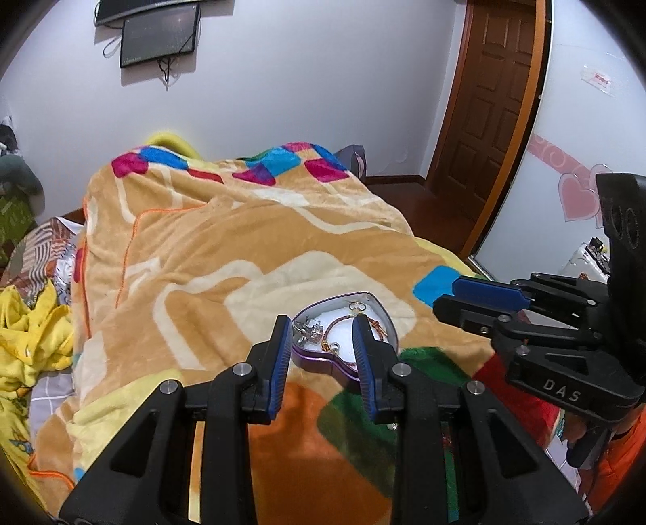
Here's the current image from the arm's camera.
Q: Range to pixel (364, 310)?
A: I'd estimate 0.255 m.
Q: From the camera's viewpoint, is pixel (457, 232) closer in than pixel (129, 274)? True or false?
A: false
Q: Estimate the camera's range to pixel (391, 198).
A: 1.876 m, roughly.
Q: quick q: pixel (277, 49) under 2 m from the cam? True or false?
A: true
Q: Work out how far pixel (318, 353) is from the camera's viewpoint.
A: I'd estimate 0.200 m.
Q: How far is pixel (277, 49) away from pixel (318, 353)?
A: The distance is about 1.475 m.
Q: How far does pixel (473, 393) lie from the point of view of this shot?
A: About 0.061 m from the camera.
